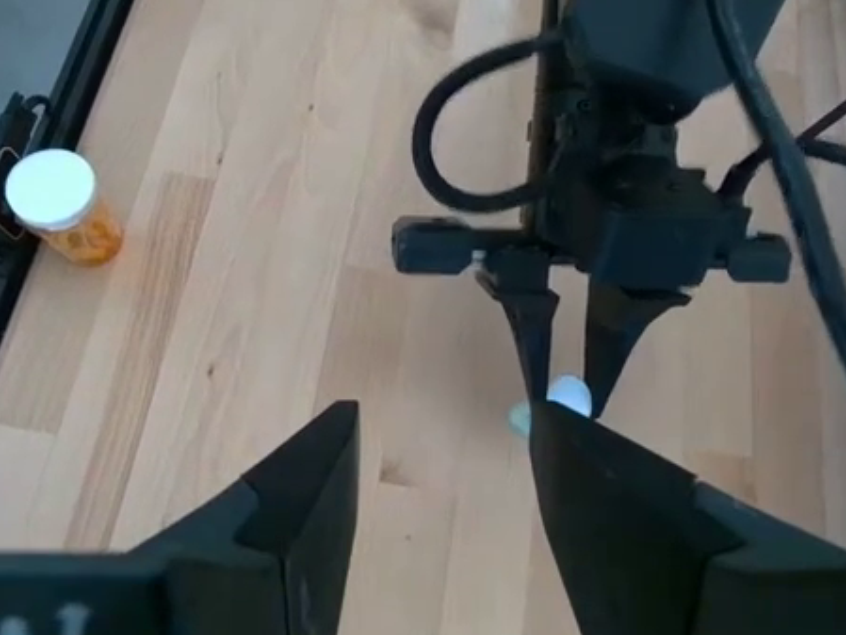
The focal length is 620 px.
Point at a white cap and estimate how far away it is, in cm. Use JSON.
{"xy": [51, 178], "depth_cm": 32.8}
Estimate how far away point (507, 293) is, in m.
0.285
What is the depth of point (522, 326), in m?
0.297
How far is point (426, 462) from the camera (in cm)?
37.0
